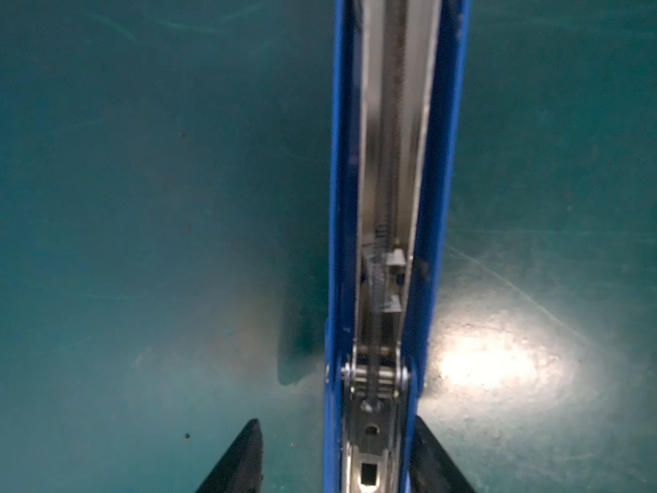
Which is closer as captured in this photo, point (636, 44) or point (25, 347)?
point (636, 44)

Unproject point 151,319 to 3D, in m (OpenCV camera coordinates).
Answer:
(-0.070, 0.027, 0.110)

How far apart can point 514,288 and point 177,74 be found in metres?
0.118

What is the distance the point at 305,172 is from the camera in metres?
0.085

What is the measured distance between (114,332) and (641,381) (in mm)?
191

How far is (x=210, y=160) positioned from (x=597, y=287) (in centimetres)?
12.3

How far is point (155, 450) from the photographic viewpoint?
130mm

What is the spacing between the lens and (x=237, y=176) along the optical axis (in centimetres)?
8.9

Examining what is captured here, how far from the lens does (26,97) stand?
9.4 cm

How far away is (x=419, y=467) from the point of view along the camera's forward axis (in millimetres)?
73

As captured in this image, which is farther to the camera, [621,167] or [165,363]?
[165,363]

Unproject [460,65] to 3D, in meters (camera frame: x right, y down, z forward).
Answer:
(0.032, -0.041, 0.068)

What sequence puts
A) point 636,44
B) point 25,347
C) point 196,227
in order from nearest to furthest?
point 636,44
point 196,227
point 25,347

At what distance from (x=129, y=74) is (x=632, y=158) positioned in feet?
0.462

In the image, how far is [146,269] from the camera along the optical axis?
0.340 ft

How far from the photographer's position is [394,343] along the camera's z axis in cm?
7.4

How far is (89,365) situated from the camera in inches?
4.81

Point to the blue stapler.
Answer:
(396, 171)
